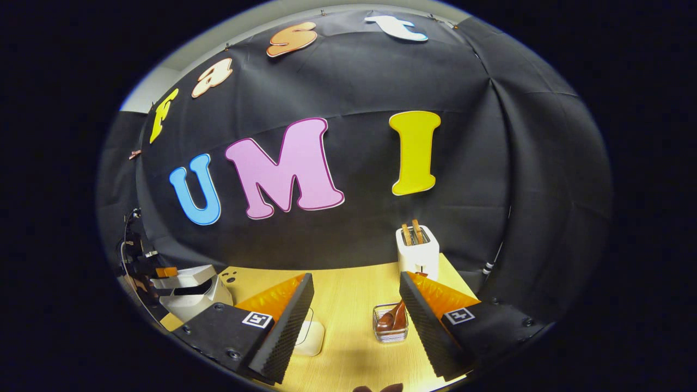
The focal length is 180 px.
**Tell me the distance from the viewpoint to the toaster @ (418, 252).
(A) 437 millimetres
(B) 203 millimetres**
(A)

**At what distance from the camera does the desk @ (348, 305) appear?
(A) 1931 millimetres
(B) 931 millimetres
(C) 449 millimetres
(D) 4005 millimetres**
(C)

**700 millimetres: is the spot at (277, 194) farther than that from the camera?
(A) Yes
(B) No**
(B)

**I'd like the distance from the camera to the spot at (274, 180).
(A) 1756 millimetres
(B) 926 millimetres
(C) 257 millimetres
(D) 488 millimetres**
(D)

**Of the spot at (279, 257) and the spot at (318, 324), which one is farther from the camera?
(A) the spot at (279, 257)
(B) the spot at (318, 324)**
(A)

